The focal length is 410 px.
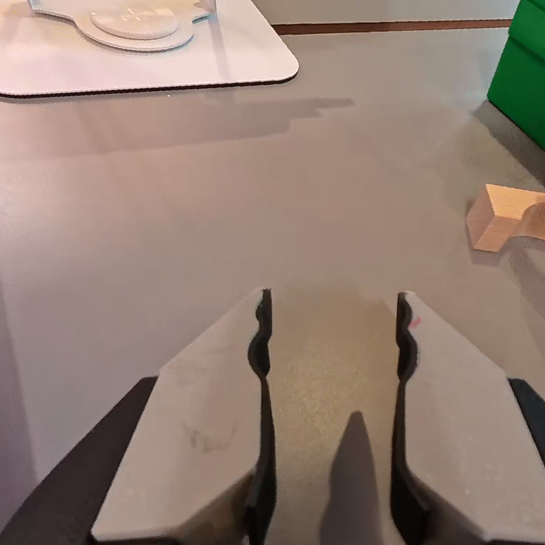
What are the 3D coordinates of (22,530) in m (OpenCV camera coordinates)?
(-0.038, 0.040, 0.064)

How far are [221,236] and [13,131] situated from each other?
145 mm

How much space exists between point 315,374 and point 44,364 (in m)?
0.115

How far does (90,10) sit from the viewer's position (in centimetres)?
37.4

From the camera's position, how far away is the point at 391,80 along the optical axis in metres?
0.377

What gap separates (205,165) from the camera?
27.9 centimetres

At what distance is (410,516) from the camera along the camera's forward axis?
2.54 inches

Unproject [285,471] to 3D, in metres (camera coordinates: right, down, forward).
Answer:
(0.006, 0.082, 0.156)

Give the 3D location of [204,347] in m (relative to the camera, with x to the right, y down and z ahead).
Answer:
(-0.016, 0.020, 0.104)

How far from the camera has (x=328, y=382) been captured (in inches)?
7.20

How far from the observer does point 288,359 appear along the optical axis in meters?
0.190

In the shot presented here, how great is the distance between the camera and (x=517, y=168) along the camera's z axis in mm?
307

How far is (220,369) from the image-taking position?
0.096 m

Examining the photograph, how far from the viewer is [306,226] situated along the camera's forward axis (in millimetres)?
250

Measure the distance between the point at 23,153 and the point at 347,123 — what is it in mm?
211
